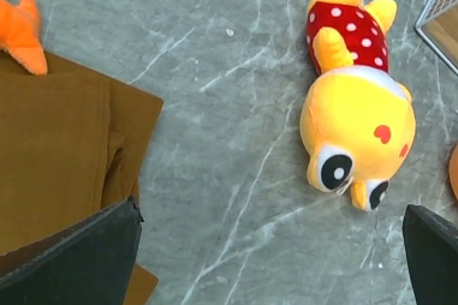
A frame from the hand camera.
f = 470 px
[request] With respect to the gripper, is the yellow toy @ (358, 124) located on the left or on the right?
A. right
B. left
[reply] A. right
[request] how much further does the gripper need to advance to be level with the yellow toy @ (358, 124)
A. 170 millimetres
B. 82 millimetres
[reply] A. 170 millimetres
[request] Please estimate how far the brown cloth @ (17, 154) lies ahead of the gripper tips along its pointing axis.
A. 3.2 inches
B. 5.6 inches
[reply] A. 3.2 inches
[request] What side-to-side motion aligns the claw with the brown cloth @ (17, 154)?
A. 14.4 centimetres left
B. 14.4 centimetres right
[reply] A. 14.4 centimetres left
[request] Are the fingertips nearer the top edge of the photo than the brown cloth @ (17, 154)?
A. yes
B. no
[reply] B. no
